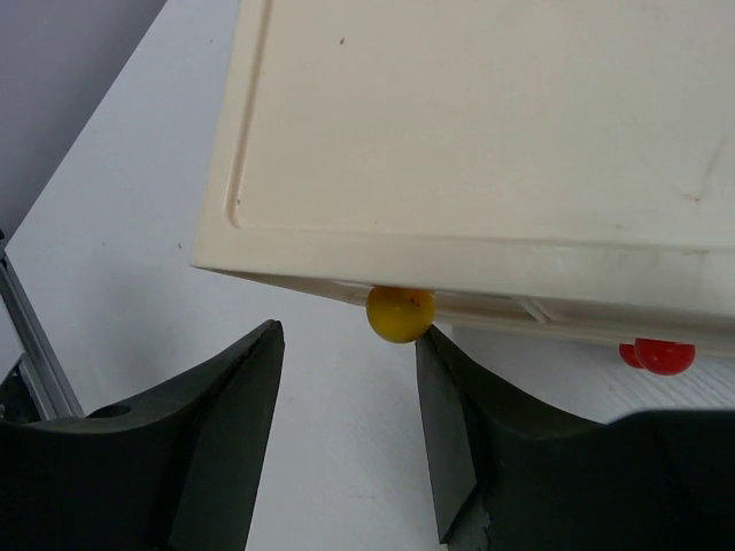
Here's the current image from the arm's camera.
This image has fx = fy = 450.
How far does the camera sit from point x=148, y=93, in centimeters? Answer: The depth is 51.2 cm.
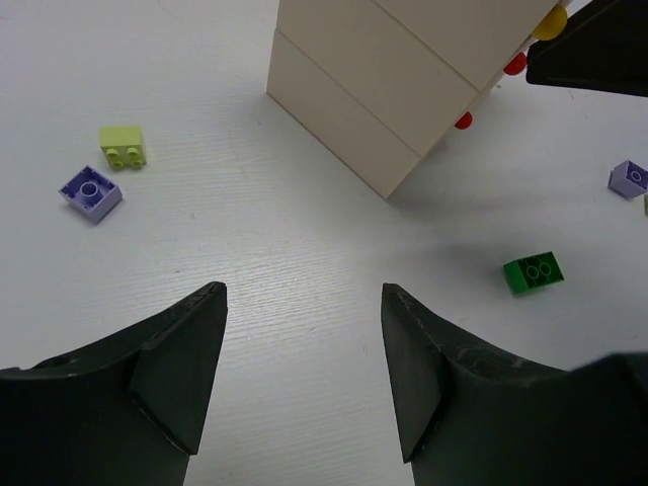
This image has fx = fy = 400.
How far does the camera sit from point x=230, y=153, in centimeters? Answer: The depth is 38.3 cm.
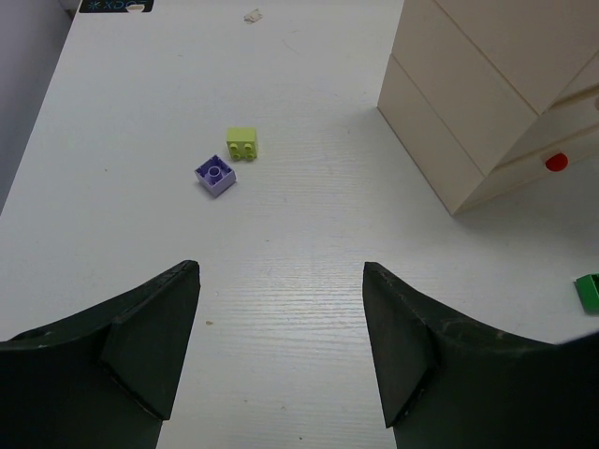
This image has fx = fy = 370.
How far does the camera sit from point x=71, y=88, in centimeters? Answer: The depth is 48.8 cm.
